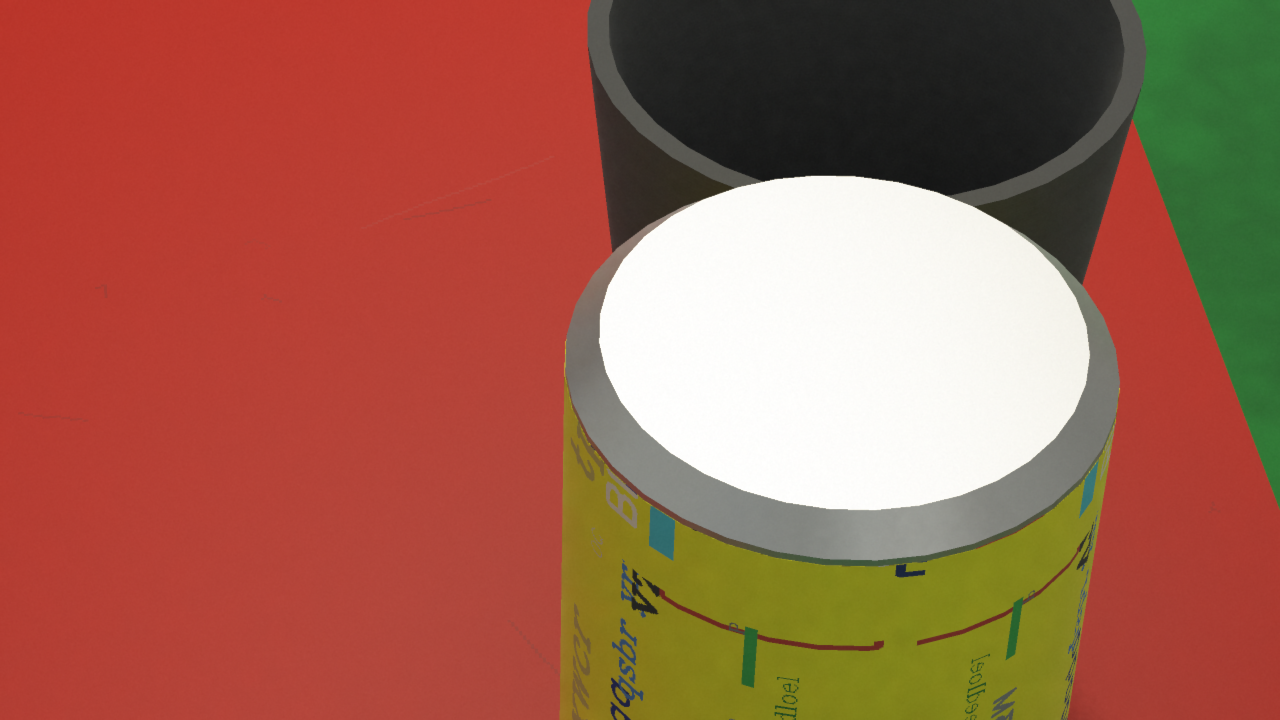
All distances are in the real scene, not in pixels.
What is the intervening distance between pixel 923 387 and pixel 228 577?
0.175 meters

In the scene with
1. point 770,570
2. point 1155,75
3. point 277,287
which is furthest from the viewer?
point 1155,75

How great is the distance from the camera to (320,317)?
1.968 ft

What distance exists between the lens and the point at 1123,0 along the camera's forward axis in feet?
1.622

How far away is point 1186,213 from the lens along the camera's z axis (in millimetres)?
625

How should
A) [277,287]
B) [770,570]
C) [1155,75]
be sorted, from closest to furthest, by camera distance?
1. [770,570]
2. [277,287]
3. [1155,75]

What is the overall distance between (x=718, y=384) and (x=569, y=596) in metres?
0.041

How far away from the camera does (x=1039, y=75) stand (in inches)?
20.31

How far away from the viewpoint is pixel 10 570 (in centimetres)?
55.6

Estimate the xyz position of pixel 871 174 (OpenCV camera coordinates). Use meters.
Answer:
(0.035, -0.028, 0.543)

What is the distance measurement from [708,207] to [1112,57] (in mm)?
84

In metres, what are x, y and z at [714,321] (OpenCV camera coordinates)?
(0.009, -0.005, 0.421)

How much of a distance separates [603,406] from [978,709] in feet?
0.192

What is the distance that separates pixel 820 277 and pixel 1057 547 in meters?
0.044

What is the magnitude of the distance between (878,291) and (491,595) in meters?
0.146

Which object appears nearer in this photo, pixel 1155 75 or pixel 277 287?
pixel 277 287

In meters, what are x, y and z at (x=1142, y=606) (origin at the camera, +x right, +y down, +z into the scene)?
(0.079, 0.039, 0.556)

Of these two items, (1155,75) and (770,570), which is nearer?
(770,570)

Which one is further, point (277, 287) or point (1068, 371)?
point (277, 287)

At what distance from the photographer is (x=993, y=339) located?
0.420 meters

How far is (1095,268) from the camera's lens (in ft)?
2.013

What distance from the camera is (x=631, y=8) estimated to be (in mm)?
501

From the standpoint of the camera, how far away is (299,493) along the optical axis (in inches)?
22.42
